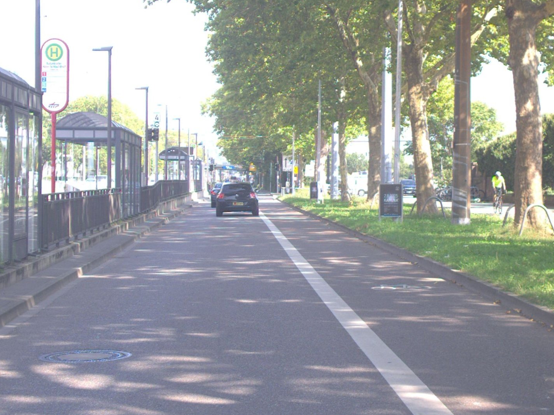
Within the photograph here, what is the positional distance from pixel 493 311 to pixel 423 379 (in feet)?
16.5

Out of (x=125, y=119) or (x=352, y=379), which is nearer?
(x=352, y=379)

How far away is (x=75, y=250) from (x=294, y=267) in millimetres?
3781

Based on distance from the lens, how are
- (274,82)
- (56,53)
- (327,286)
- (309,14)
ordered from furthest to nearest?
(274,82) → (309,14) → (56,53) → (327,286)

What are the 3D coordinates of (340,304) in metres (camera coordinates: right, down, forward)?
(0.76, 1.14, 15.90)

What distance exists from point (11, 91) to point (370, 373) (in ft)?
27.9

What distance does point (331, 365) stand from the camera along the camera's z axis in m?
10.8

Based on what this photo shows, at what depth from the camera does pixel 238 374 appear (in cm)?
1037

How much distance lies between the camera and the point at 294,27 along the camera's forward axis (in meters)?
47.8

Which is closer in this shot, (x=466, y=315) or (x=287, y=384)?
(x=287, y=384)

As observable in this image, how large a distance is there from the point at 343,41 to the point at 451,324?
151 ft

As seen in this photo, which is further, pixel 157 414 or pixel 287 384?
pixel 287 384

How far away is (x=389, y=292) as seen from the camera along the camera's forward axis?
56.7 ft

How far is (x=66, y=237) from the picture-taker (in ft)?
74.4

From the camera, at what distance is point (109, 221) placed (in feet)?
98.3

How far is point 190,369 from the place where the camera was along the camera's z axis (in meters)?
10.8

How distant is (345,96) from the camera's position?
7134cm

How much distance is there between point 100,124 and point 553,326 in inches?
1168

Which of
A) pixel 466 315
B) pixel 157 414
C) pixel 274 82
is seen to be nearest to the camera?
pixel 157 414

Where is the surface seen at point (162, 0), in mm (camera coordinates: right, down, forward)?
(-2413, -4338, 28062)

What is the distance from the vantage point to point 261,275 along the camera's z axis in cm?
2057

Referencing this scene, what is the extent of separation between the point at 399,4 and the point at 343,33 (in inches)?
710

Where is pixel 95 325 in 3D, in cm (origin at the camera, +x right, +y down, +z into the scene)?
(-191, 123, 1407)
